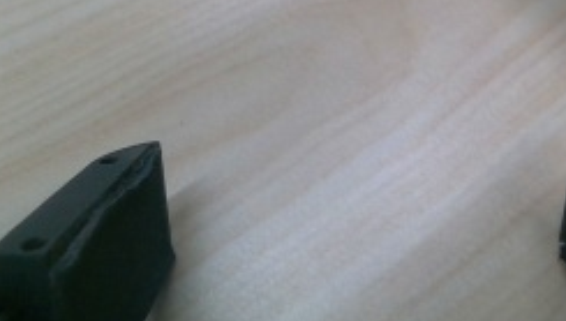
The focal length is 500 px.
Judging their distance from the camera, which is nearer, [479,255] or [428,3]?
[479,255]

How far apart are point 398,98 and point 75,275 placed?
0.271ft

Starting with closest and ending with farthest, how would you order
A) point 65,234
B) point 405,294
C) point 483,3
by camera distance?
point 65,234 < point 405,294 < point 483,3

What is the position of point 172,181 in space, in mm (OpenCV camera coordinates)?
(-24, 5, 114)

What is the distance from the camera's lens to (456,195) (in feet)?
0.35

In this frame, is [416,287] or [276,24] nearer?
[416,287]

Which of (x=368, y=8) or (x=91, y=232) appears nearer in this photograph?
(x=91, y=232)

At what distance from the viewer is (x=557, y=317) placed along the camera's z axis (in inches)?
3.76

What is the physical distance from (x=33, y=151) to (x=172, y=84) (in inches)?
1.37

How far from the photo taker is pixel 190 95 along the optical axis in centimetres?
12.2

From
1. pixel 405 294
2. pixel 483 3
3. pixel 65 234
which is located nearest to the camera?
pixel 65 234

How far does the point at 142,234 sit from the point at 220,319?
2.9 cm

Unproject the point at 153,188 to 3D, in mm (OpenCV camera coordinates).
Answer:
(-21, 4, 83)

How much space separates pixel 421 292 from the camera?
0.10 metres

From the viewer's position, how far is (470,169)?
110 mm

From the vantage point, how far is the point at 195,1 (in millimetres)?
135

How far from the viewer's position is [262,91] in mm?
122

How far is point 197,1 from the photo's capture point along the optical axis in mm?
135

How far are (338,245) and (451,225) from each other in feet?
0.08

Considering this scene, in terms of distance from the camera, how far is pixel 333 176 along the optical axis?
112 millimetres

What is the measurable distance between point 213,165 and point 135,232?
0.04 m

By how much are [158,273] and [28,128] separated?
0.182 feet

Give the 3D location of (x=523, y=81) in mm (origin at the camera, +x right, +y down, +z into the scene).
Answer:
(59, -19, 118)
